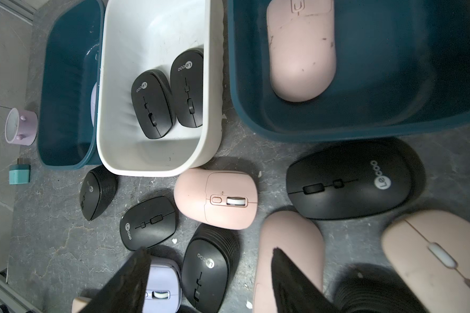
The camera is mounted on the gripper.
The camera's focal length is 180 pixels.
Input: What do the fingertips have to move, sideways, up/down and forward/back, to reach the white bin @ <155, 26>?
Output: left: 3.6 inches, up: 5.1 inches and forward: 10.7 inches
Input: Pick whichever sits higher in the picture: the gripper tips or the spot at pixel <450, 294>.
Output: the gripper tips
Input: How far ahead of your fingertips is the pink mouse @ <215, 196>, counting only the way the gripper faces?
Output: 3.4 inches
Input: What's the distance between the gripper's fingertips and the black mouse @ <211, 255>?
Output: 4.1 inches
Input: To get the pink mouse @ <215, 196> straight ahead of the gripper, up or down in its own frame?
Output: down
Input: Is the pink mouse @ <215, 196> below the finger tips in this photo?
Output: no
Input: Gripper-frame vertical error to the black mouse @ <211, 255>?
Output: down: 3.3 inches
